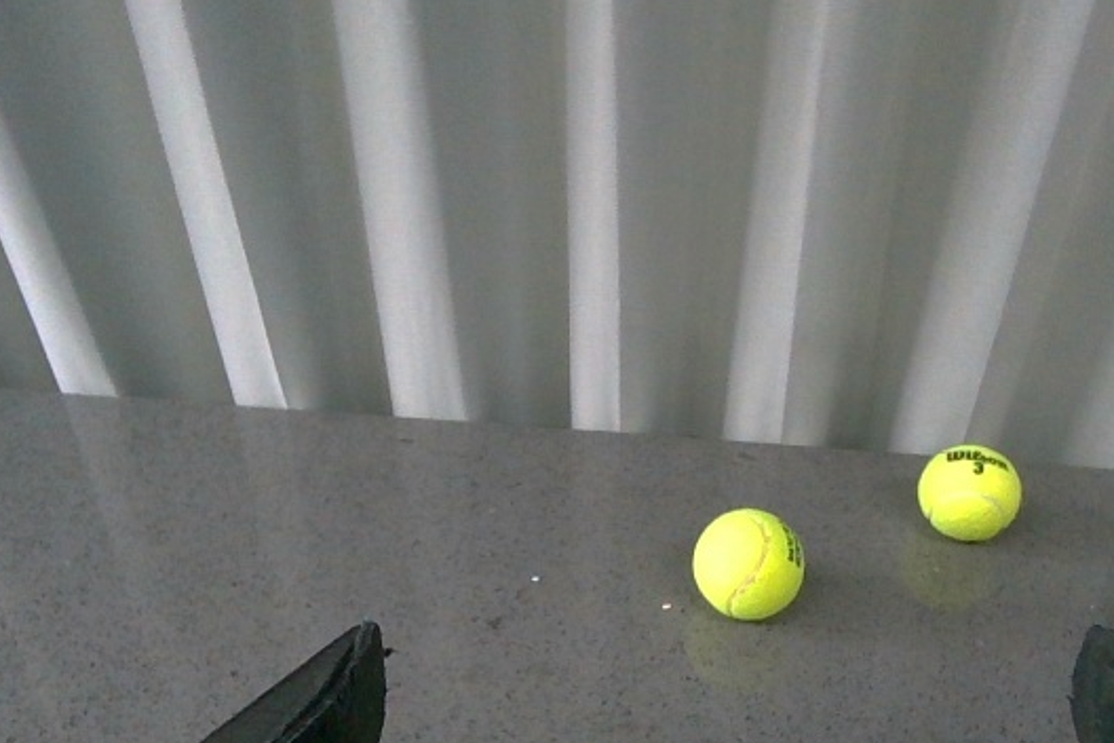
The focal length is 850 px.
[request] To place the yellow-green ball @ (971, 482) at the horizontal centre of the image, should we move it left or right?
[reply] left
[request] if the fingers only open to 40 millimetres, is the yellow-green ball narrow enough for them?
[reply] no
